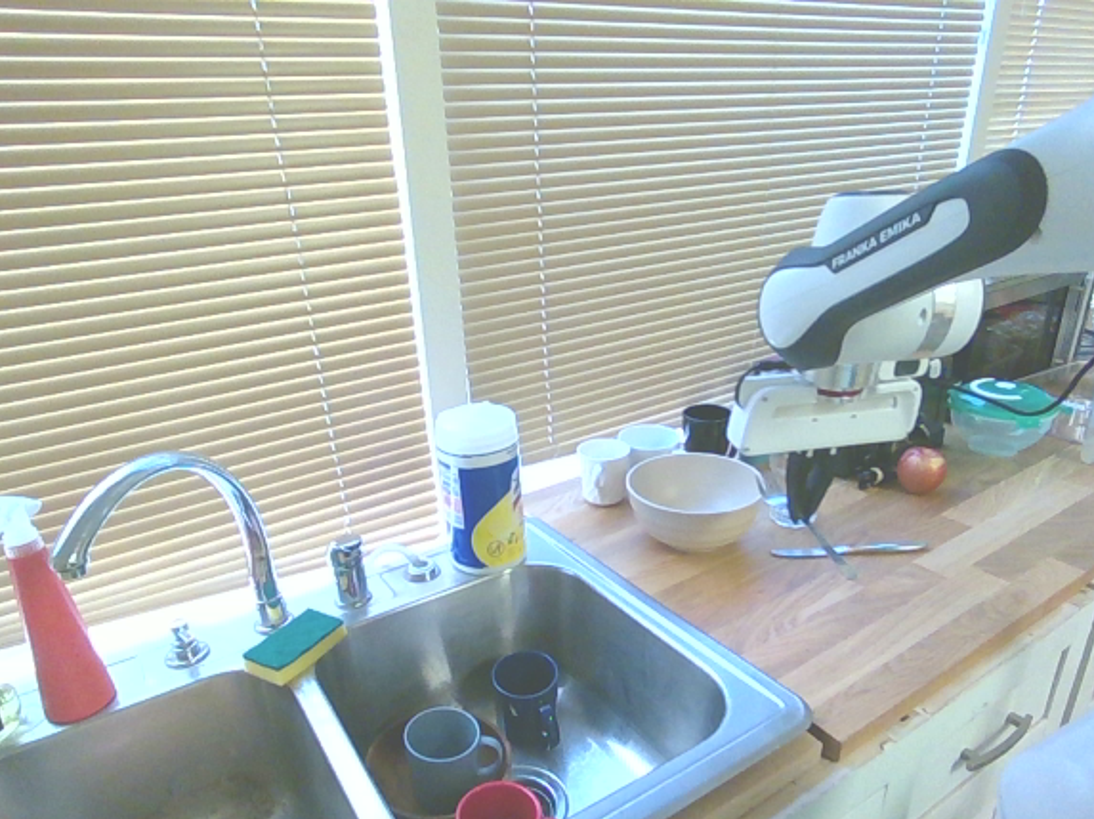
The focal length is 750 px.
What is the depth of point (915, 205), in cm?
48.7
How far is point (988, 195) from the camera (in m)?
0.441
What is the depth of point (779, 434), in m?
0.761
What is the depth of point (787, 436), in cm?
76.3
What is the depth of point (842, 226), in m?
0.664
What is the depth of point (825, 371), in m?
0.718
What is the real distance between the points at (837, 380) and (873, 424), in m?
0.094
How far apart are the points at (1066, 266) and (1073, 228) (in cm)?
3.7
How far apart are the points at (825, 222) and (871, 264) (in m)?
0.175
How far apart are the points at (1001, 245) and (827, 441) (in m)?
0.352
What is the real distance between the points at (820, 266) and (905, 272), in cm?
8.0
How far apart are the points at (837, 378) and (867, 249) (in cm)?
21.5
